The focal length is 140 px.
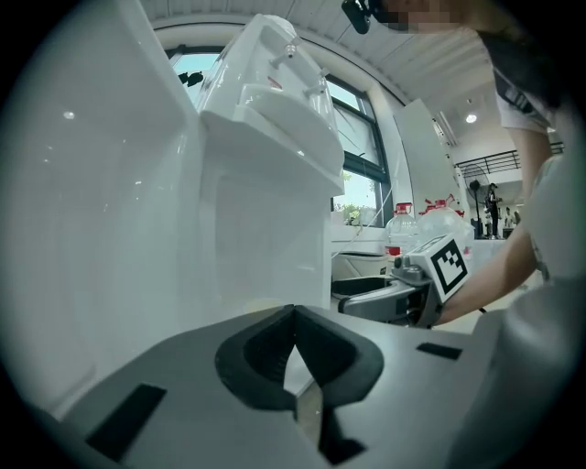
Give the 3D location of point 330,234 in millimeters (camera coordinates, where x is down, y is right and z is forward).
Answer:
(-11, 93, 331)

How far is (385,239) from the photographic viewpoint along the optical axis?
845 mm

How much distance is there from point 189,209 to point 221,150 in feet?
0.243

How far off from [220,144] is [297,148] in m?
0.086

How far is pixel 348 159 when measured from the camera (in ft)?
3.915

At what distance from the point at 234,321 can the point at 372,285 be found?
23.9 cm

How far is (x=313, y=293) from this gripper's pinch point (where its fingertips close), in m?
0.233

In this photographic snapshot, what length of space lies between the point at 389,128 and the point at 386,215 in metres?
1.145

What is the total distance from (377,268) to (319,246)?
0.366 m

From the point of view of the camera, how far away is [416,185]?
112.7 centimetres

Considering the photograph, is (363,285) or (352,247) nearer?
(363,285)

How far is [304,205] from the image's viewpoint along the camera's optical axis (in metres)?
0.286

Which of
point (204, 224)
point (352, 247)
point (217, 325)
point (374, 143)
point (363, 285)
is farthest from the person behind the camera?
point (374, 143)

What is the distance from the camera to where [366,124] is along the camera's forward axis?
1.366 m

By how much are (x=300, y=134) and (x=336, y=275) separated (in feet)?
2.160

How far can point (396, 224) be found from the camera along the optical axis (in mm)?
786

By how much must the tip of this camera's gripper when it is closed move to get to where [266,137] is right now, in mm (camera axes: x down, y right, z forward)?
(-152, -32, 6)

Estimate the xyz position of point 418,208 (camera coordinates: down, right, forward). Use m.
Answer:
(-0.328, 1.327, 1.131)

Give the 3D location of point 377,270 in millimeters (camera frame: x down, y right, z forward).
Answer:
(129, 355, 513)

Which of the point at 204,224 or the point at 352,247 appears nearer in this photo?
the point at 204,224

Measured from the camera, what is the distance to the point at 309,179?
0.716 feet

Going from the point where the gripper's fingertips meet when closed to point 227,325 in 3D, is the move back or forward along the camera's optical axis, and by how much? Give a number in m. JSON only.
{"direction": "back", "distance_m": 0.040}

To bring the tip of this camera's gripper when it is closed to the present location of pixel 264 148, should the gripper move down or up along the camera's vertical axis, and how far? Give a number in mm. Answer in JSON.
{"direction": "up", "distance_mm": 150}

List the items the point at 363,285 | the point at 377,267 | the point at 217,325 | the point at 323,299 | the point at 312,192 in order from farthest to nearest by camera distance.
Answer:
the point at 377,267 → the point at 323,299 → the point at 312,192 → the point at 363,285 → the point at 217,325

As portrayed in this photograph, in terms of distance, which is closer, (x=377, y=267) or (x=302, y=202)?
(x=302, y=202)

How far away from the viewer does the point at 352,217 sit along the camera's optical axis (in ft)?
4.287

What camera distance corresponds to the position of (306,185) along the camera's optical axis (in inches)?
9.38
